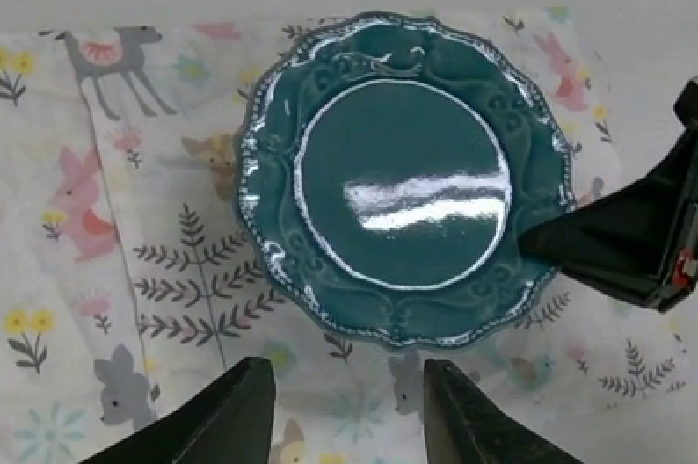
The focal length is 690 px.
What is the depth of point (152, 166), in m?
0.457
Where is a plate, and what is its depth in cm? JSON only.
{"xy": [398, 153], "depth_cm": 40.8}
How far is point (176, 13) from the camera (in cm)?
49.0
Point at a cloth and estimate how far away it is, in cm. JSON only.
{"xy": [74, 269], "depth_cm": 42.8}
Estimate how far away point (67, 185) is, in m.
0.438
